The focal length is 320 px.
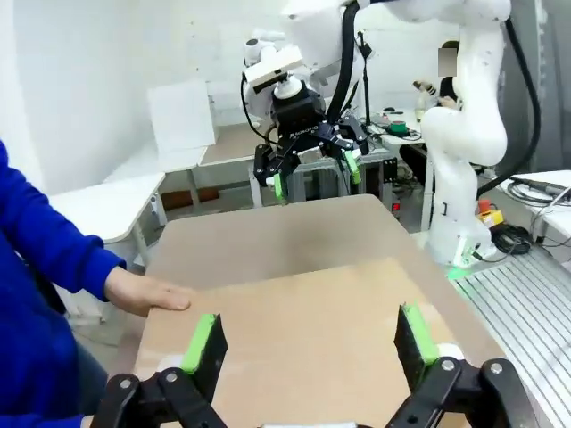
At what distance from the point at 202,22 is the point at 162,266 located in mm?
2650

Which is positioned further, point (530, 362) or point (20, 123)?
point (20, 123)

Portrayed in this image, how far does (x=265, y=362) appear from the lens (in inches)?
12.16

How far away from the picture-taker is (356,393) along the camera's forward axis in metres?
0.258

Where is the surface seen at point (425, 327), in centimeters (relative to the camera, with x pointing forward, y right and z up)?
(11.0, 5.3, -4.1)

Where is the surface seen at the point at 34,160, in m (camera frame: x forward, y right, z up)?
(1.210, -1.209, 0.279)

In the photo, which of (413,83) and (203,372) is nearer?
(203,372)

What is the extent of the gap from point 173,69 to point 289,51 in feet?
8.844

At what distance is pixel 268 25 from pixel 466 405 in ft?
10.188

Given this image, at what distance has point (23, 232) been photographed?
0.360 metres

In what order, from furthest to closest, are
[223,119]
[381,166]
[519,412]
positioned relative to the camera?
[223,119]
[381,166]
[519,412]

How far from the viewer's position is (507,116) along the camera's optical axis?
105.11 inches

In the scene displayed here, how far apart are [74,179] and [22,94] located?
59.6 cm

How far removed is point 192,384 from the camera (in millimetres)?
92

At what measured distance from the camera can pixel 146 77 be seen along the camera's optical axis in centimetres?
259.2

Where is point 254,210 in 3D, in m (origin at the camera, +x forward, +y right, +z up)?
(0.873, -0.083, 0.021)

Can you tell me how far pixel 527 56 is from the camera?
6.875ft

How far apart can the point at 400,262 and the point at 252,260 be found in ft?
0.973

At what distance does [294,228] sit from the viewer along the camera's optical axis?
0.761m

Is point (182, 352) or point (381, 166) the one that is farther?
point (381, 166)

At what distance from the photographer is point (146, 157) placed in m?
2.073

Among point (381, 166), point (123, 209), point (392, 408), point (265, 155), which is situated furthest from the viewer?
point (381, 166)

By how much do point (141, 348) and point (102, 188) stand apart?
1.131 metres
